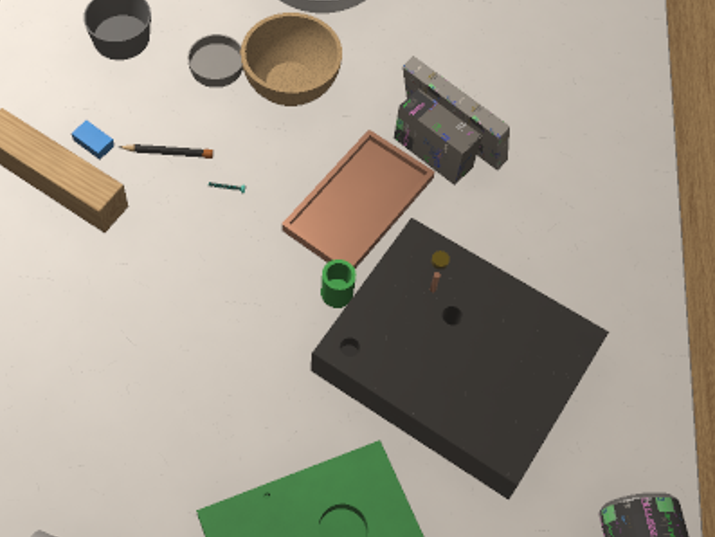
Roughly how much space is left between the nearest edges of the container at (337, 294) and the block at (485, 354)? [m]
0.008 m.
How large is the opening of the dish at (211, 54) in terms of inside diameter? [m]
0.059 m.
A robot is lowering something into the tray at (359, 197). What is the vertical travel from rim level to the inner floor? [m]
0.009 m.
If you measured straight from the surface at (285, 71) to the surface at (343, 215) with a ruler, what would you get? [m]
0.193 m.
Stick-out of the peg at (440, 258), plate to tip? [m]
0.007 m.
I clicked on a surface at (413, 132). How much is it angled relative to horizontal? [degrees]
90°.
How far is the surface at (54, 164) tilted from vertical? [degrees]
90°.
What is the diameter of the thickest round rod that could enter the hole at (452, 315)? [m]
0.019 m.
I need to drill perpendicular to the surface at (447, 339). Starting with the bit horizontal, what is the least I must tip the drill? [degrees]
90°.
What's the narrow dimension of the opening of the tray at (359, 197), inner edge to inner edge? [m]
0.073 m.
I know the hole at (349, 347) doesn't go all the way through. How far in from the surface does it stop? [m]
0.016 m.
